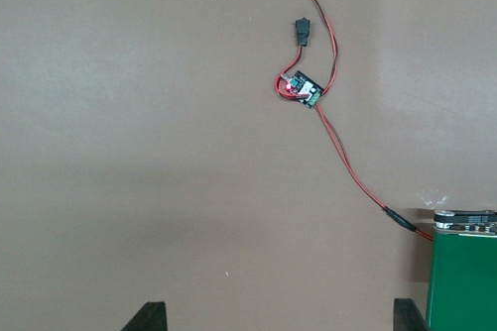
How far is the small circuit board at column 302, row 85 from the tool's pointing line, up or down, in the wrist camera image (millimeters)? 141mm up
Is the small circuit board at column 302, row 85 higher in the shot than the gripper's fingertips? yes
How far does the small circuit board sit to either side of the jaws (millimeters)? 3mm to the right
